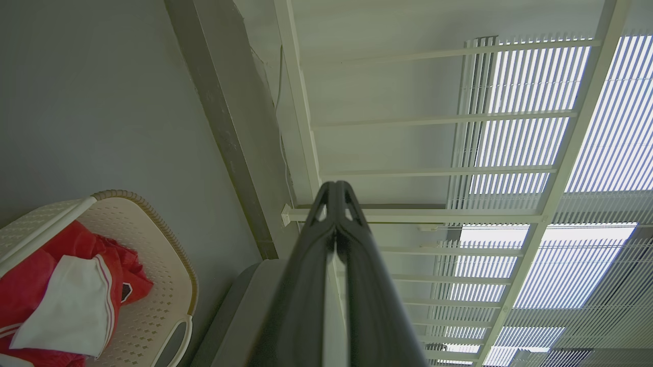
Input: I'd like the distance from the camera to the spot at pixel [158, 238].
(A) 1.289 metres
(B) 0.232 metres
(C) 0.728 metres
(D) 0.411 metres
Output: D
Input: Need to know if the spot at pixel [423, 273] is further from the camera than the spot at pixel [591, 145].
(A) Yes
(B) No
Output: A
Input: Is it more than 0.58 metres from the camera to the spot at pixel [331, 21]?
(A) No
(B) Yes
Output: B
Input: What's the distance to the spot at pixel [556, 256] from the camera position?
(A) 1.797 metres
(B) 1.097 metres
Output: B
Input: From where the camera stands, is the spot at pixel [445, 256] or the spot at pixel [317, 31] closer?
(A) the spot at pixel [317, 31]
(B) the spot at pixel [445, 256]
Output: A
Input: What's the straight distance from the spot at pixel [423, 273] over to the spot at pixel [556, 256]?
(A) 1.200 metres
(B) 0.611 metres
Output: B
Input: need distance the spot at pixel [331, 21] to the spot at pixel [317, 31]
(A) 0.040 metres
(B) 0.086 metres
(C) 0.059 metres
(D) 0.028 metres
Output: C
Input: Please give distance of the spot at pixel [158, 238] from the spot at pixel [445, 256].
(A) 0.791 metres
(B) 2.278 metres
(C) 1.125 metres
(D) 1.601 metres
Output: C
